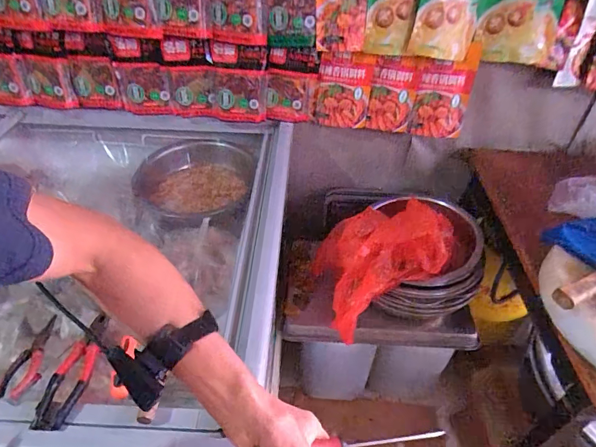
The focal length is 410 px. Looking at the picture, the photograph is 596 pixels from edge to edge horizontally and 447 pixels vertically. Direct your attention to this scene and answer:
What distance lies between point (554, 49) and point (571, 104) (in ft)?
0.635

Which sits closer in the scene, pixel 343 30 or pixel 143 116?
pixel 343 30

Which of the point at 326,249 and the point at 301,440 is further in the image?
the point at 326,249

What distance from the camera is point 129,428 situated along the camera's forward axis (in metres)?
0.597

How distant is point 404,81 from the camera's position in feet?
3.742

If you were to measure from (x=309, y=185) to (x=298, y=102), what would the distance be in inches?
12.84

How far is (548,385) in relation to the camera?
115.7 cm

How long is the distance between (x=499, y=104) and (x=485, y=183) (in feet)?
1.008

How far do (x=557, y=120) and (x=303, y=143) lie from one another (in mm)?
749

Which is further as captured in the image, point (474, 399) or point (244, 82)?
point (474, 399)

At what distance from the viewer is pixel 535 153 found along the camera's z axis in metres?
1.297

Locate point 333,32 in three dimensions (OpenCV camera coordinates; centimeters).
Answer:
(9.4, -50.4, 107.0)

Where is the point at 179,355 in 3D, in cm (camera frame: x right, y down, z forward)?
(-12.2, 13.6, 41.7)

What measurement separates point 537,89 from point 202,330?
1095 mm

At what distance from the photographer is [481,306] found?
4.316ft

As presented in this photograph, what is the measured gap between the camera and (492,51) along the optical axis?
1033 millimetres

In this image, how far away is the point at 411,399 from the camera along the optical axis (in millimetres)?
1322

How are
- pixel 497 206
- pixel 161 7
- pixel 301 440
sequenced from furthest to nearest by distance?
pixel 497 206 → pixel 161 7 → pixel 301 440

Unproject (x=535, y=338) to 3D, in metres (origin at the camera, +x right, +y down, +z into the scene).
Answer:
(0.687, 0.331, 1.170)

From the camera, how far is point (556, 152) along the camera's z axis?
50.62 inches

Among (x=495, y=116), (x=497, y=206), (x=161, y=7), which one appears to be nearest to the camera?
(x=161, y=7)

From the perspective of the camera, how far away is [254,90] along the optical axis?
1171 millimetres

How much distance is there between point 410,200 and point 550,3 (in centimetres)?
56.3
